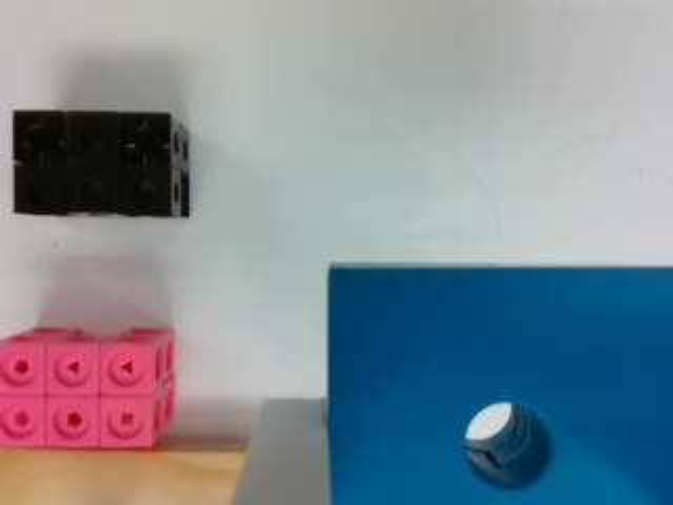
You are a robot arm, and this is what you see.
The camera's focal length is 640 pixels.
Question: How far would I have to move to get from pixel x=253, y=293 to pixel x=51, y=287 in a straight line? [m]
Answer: 0.086

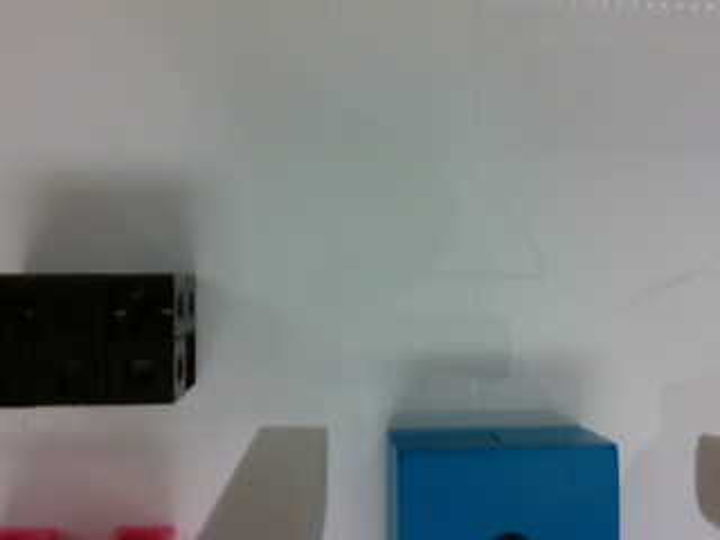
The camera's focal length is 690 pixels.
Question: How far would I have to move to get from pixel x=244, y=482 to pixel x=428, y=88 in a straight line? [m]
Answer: 0.168

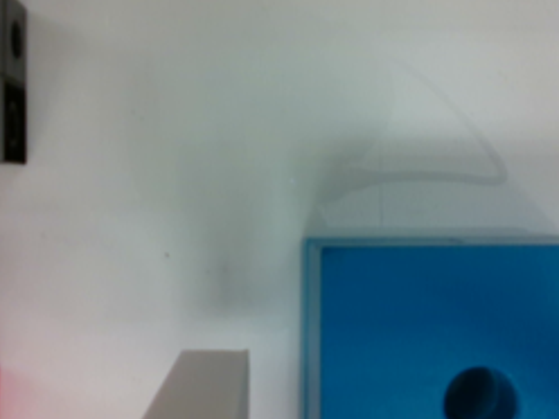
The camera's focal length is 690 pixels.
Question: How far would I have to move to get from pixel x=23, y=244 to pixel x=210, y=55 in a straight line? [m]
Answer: 0.064

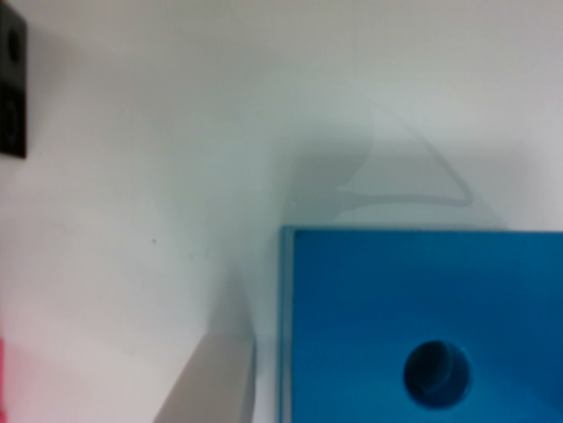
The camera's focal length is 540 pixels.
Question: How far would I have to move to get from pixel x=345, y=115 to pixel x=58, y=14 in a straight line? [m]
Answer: 0.082

